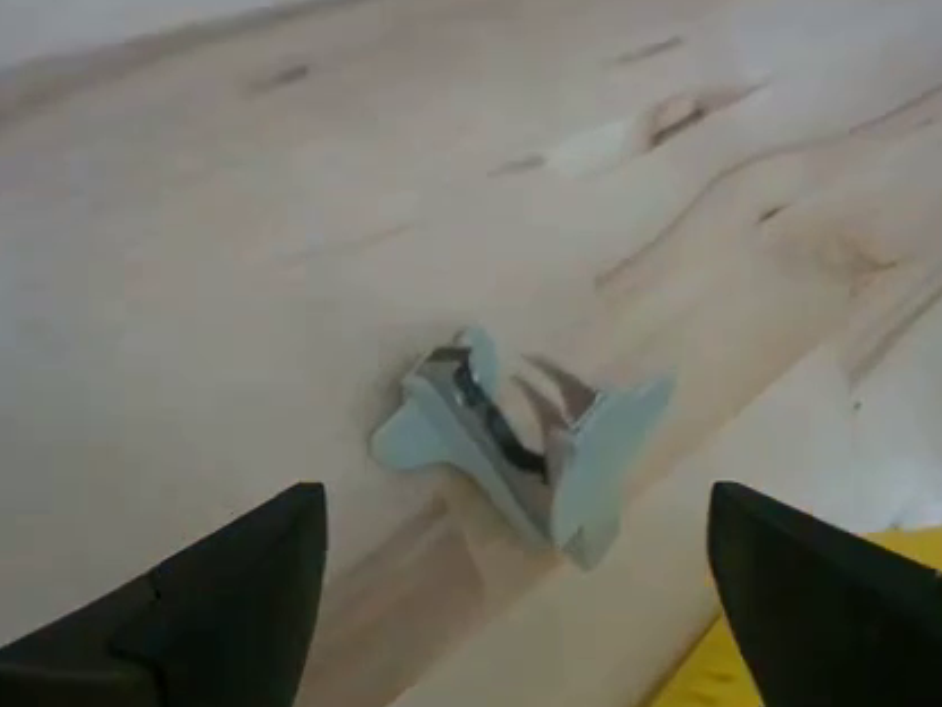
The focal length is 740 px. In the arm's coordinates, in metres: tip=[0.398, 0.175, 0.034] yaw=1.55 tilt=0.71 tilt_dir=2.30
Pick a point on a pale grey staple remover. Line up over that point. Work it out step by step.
Pale grey staple remover: at (528, 483)
Spot straight below the gripper: (388, 502)
Error right in the image ≈ 0.032 m
Error up in the image ≈ 0.004 m
Image right, in the arm's axes = (cos(yaw), sin(yaw)) = (cos(1.55), sin(1.55)) = (0.021, 1.000)
Image up, in the arm's axes = (-sin(yaw), cos(yaw)) = (-1.000, 0.021)
Move = error right × image right + error up × image up = 0.032 × (0.021, 1.000) + 0.004 × (-1.000, 0.021) = (-0.003, 0.032) m
Goal = tip + move = (0.398, 0.175) + (-0.003, 0.032) = (0.395, 0.207) m
Distance to move = √((-0.003)² + 0.032²) = 0.032 m
Lined up to begin with (within 0.02 m)? 0.032 ≥ 0.02, so no
